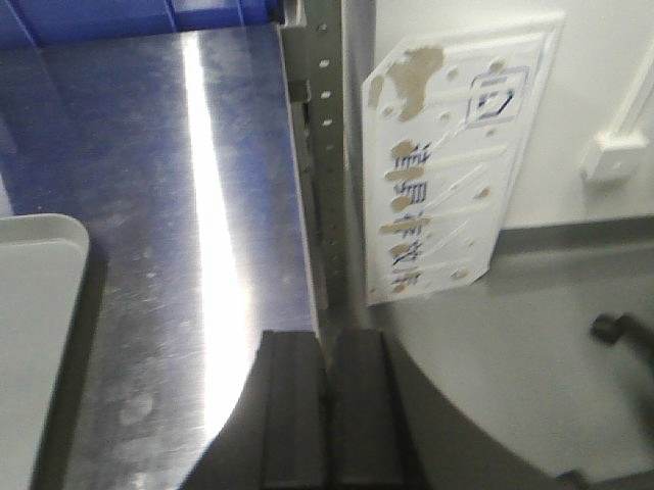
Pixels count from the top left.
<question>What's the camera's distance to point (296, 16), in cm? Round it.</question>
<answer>52 cm</answer>
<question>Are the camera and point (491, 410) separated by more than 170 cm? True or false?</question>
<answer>false</answer>
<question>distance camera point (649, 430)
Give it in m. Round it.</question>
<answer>0.96 m</answer>
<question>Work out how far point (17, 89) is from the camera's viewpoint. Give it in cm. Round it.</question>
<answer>45 cm</answer>
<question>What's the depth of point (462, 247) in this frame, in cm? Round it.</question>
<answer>110 cm</answer>
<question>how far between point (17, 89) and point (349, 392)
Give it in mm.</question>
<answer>478 mm</answer>
